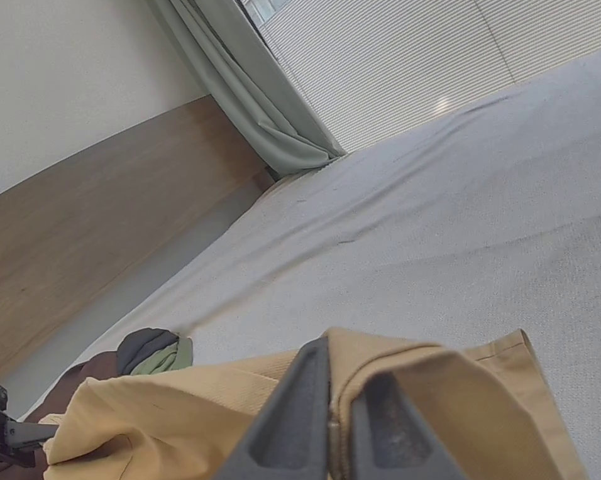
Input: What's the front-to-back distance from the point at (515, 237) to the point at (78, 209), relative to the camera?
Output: 59.0 centimetres
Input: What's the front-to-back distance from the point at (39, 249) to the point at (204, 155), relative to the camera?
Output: 38.9 centimetres
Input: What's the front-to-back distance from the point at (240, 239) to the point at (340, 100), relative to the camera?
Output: 20.2 centimetres
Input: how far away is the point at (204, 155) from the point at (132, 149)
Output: 26.4 centimetres
